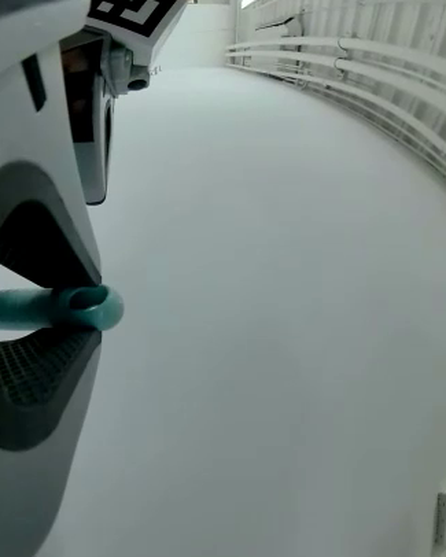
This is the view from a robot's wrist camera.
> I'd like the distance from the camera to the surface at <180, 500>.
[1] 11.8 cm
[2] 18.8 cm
[1] 11.8 cm
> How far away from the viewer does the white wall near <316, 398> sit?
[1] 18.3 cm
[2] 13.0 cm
[1] 18.3 cm
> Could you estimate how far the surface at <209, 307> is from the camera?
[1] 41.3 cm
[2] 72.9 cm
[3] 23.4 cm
[3] 23.4 cm
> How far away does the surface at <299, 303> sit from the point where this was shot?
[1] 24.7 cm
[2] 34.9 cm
[1] 24.7 cm
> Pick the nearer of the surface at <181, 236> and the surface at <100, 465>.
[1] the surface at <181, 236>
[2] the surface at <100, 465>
[2] the surface at <100, 465>
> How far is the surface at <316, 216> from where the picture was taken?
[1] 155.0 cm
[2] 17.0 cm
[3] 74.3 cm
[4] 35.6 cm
[4] 35.6 cm
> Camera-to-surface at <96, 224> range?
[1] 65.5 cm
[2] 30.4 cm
[2] 30.4 cm
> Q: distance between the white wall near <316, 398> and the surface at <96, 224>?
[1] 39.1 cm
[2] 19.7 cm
[1] 39.1 cm
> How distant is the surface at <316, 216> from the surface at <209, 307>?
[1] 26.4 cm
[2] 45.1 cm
[1] 26.4 cm
